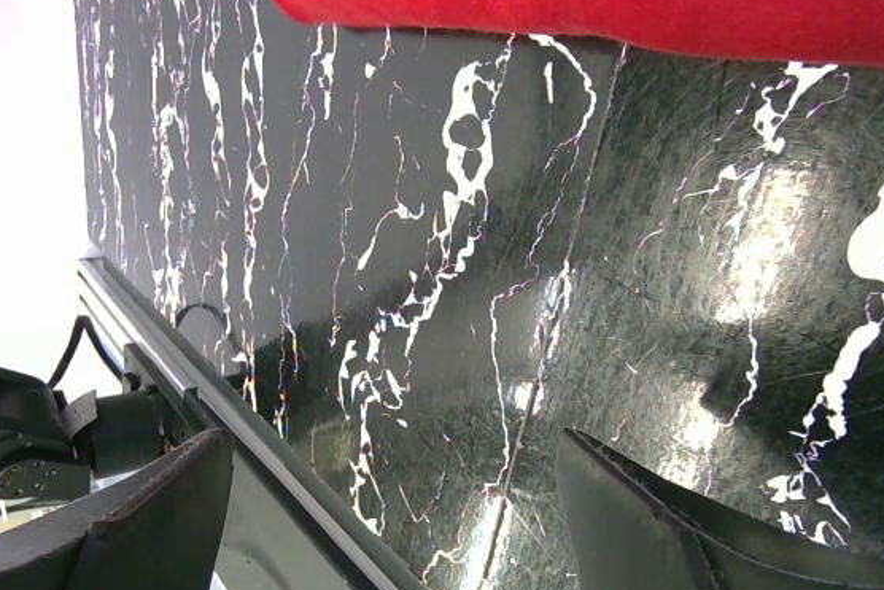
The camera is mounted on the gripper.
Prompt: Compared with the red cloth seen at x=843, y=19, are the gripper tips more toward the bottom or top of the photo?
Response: Bottom.

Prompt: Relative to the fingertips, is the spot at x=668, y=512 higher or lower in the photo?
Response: Lower.

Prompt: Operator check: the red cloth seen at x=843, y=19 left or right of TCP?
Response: Right.

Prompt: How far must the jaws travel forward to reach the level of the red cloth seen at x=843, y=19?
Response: 1.6 in.

